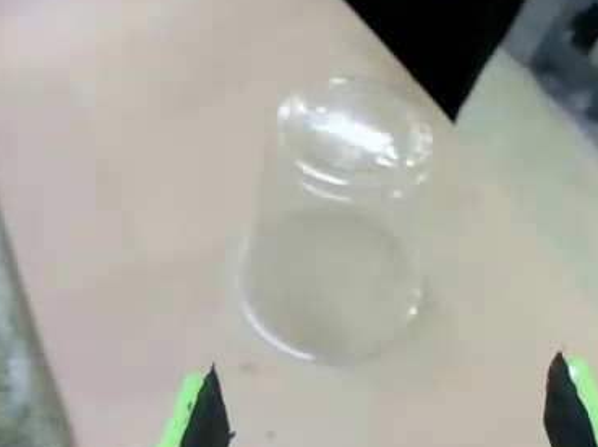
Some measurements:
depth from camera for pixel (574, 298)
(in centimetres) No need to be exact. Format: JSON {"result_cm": 30}
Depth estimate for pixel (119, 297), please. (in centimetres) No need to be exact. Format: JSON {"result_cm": 28}
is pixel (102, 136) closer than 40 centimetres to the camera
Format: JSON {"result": true}
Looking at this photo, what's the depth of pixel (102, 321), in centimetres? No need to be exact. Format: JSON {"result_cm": 27}
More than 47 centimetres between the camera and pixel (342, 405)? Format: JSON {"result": false}
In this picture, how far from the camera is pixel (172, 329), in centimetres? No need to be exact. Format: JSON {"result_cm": 27}
